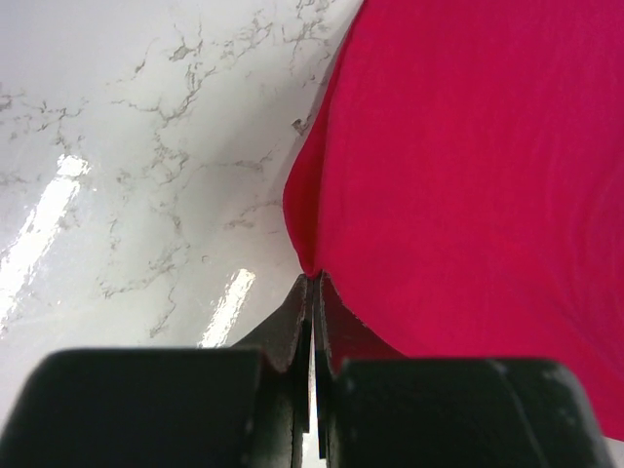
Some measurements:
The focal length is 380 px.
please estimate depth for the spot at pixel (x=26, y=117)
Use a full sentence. From the lens, the spot at pixel (x=26, y=117) is about 16.9 centimeters away.
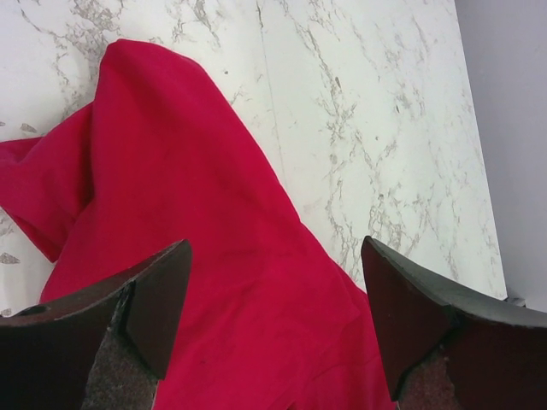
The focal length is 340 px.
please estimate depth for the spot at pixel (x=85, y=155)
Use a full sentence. From the lens, the spot at pixel (x=85, y=155) is about 23.2 centimeters away.
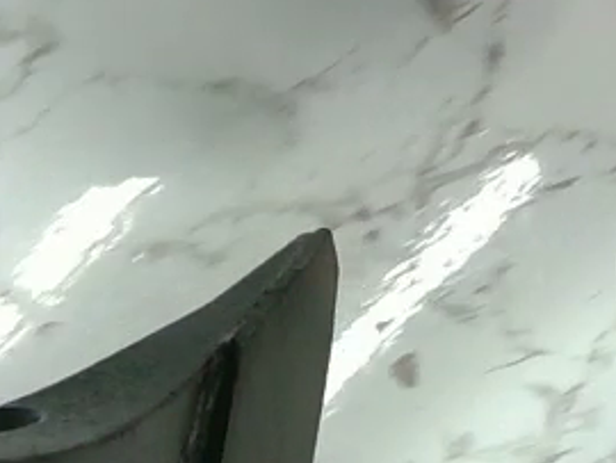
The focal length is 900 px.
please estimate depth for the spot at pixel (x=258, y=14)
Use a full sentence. From the lens, the spot at pixel (x=258, y=14) is about 15.6 centimeters away.
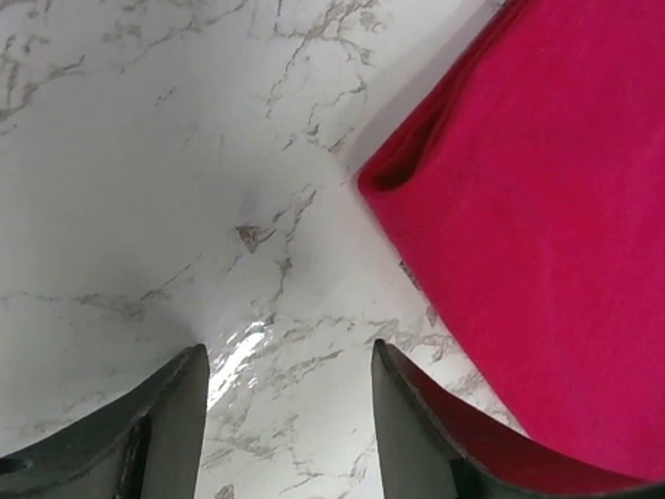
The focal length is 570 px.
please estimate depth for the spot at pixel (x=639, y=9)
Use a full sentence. From the lens, the spot at pixel (x=639, y=9) is about 20.4 centimeters away.
